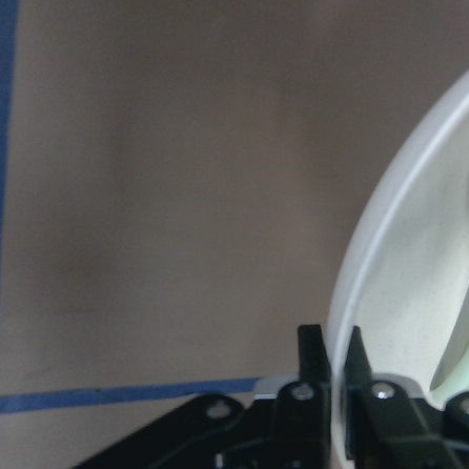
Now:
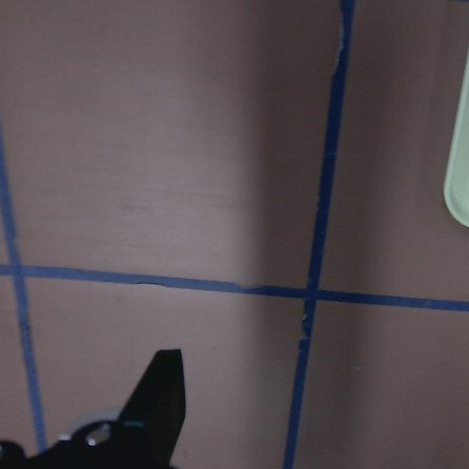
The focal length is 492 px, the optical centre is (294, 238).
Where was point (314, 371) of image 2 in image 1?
hidden
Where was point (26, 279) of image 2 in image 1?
[1, 417]
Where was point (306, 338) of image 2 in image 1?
hidden
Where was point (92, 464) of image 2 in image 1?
on the gripper
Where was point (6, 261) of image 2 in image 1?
out of view
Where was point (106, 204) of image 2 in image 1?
[154, 287]
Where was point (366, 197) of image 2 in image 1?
hidden
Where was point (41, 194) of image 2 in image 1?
[49, 279]
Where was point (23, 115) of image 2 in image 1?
[36, 154]
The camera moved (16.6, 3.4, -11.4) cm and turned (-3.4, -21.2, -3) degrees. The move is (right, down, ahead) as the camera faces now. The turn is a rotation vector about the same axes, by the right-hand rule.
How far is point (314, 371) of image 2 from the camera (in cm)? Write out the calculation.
Same point in image 1: hidden, so can't triangulate
Estimated depth ≈ 44.3 cm
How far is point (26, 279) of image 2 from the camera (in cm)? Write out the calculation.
Same point in image 1: (1, 417)
Lens distortion: small
Without the rotation = (1, 417) rotated by (3.4, 21.2, 3) degrees = (207, 355)
Shift in x = 207 − 26 = 181 px
Pixels from centre = 207 − 294 = -87 px
Depth = (focal length × move right − pixels from centre × move ahead) / shift = (492 × 16.6 − (-87) × (-11.4)) / 181 = (8167.2 − 991.8) / 181 = 7175.4 / 181 = 39.6 cm
